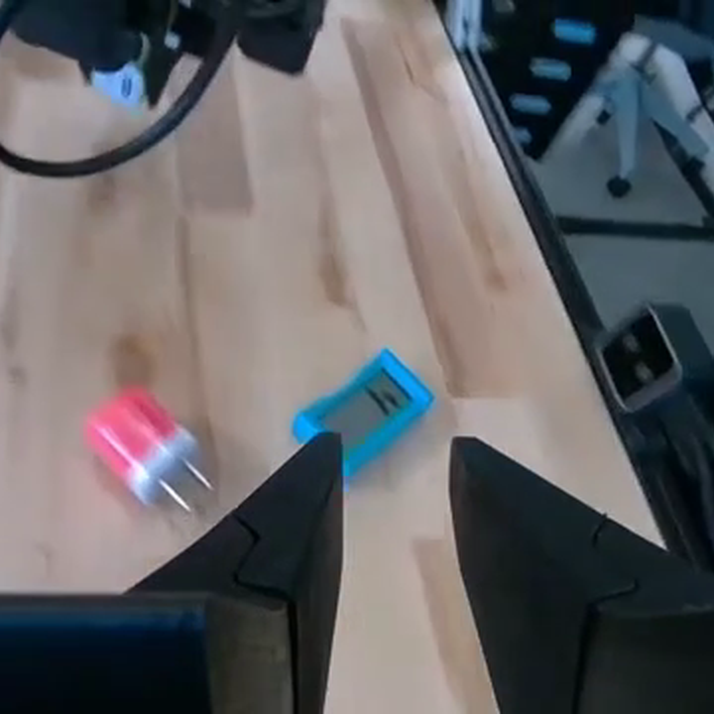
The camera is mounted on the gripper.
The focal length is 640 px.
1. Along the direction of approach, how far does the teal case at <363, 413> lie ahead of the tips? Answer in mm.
178 mm
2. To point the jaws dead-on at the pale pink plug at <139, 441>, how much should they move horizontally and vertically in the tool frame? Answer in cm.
8.7 cm to the left and 5.8 cm down
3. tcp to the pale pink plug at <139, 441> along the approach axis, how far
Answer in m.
0.126 m
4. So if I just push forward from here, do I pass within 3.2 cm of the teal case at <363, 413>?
no
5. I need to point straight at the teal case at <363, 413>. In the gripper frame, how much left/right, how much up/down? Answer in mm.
1 mm to the right and 70 mm down
